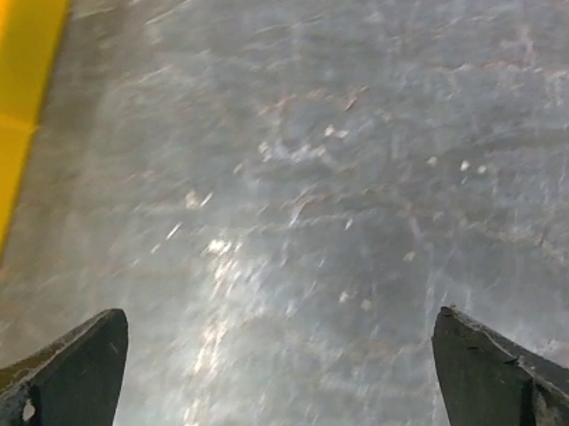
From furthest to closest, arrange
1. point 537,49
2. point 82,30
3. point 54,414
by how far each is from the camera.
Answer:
point 82,30
point 537,49
point 54,414

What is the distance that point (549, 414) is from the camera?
84 millimetres

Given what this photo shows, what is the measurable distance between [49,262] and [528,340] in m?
0.232

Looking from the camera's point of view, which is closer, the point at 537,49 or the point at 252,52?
the point at 537,49

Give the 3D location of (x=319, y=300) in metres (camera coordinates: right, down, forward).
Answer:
(0.016, 0.040, 0.249)

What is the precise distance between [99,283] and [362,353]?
0.135 m

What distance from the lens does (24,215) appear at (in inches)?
11.23

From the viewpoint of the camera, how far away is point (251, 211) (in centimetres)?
25.8

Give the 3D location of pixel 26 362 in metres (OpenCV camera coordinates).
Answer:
(-0.051, 0.030, 0.107)

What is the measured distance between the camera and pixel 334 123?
0.823ft

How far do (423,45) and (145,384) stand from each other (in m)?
0.204

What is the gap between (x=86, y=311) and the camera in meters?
0.275

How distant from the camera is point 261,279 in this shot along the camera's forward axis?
255mm

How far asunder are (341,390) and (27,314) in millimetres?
167

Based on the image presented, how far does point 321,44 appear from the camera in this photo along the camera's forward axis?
0.254 metres

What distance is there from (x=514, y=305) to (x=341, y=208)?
0.085 metres

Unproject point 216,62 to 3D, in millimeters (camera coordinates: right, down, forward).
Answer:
(-32, -70, 265)

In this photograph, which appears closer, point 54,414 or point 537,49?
point 54,414

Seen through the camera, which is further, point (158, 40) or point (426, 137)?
point (158, 40)

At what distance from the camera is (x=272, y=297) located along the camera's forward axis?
0.254 meters

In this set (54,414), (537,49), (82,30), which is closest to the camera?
(54,414)

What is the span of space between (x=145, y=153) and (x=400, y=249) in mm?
130

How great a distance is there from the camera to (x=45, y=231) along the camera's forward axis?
28.2 centimetres
